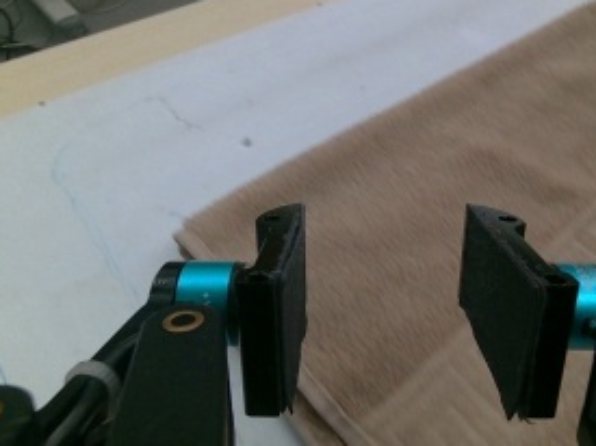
Which is nearer in depth, the surface at (564,24) or the surface at (363,243)? surface at (363,243)
What's the distance from my viewpoint to the surface at (7,258)? I need it in meters. Leave out the unit. 0.223
How much extra distance from the camera does the surface at (384,44) have compared with the surface at (35,156)? I need it in meters. Leave out the unit. 0.058
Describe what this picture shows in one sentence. A black two-jawed gripper with blue metallic parts is held open above a brown towel lying on a white surface.
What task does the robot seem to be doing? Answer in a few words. Handling or folding cloth
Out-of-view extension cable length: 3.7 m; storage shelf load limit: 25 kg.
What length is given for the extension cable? The extension cable's length is given as 3.7 m.
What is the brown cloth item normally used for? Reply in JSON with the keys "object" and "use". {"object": "towel", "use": "drying or wiping things"}
What's the z-distance of the towel @ (551,156) from the camera? I need it in meters. Leave out the unit. 0.257
